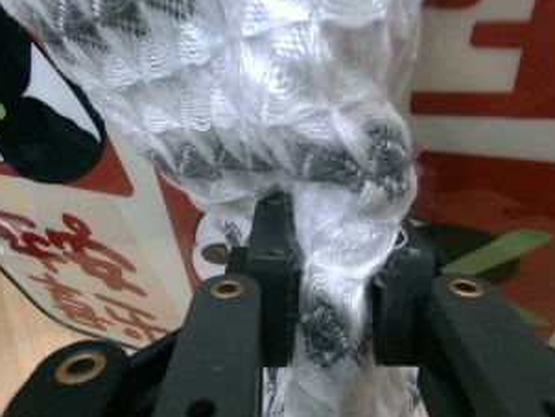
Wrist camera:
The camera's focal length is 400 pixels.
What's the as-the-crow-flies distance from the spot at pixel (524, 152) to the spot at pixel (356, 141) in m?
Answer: 0.043 m
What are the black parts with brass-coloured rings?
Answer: They are the fingers of the gripper.
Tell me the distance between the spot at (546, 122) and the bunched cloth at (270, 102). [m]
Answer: 0.056 m
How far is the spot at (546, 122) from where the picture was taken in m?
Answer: 0.078 m
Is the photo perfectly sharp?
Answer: No, it looks somewhat soft and grainy.
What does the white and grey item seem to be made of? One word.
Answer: Fabric
